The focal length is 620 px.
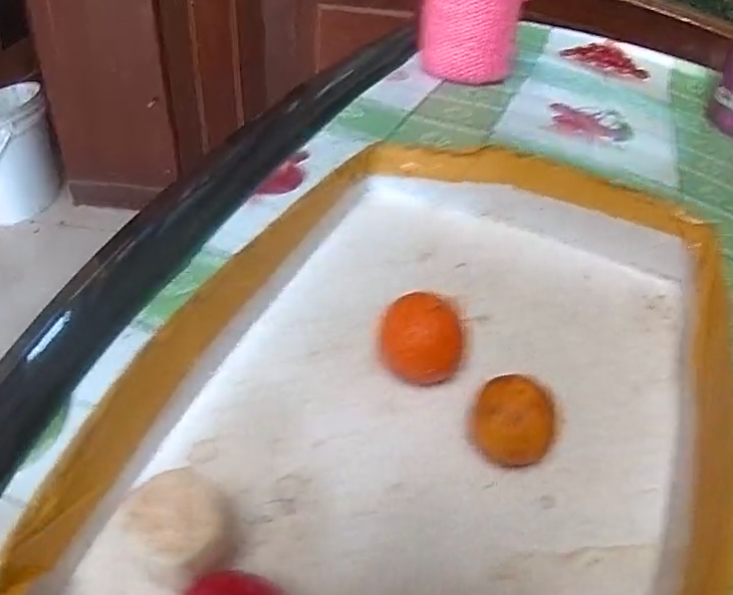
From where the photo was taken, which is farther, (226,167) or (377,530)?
(226,167)

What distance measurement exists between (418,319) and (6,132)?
67.15 inches

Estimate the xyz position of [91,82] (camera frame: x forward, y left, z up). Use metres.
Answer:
(1.418, 0.688, 0.592)

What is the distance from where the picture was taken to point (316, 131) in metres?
0.398

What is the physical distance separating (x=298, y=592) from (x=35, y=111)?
1772 millimetres

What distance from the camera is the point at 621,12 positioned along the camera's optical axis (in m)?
1.094

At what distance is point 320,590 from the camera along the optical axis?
17.1 cm

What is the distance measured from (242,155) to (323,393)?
0.619ft

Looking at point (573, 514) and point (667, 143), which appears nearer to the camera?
point (573, 514)

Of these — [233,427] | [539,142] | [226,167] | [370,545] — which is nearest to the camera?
[370,545]

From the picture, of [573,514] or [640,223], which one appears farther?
[640,223]

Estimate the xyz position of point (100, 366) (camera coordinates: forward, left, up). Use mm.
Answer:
(239, 110, -24)

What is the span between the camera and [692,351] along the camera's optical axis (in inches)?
9.51

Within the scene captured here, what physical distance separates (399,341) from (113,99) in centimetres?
148.3

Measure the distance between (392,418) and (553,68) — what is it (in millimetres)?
455

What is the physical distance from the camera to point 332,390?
9.15 inches

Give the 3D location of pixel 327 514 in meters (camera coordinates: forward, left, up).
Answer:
(0.192, 0.013, -0.070)

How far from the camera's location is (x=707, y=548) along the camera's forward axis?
148mm

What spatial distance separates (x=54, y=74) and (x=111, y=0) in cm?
30.6

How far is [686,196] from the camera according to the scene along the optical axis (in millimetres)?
380

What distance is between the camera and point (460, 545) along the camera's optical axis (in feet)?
0.604

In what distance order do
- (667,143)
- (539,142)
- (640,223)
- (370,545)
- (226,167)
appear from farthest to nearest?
(667,143)
(539,142)
(226,167)
(640,223)
(370,545)

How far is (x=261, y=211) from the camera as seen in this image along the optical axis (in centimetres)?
32.6
